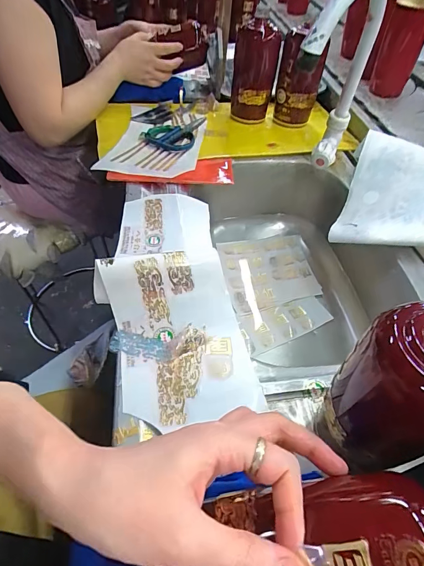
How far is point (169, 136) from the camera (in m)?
0.674
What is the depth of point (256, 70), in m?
0.662
